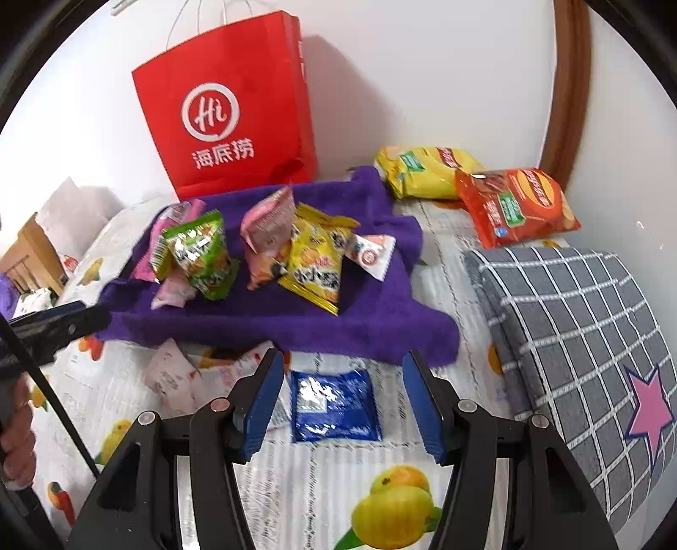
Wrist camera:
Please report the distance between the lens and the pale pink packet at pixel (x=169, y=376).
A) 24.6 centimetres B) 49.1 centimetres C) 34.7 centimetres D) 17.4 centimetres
D
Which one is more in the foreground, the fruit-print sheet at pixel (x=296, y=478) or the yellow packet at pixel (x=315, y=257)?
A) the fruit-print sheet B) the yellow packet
A
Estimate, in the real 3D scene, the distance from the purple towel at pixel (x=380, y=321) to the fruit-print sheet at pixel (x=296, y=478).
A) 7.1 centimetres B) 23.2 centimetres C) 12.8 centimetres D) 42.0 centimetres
C
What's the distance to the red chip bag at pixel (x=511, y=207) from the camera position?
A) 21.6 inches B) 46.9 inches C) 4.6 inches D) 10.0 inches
D
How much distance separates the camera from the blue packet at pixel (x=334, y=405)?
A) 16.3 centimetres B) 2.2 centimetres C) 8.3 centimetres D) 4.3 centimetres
A
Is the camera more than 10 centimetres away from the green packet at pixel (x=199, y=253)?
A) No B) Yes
B
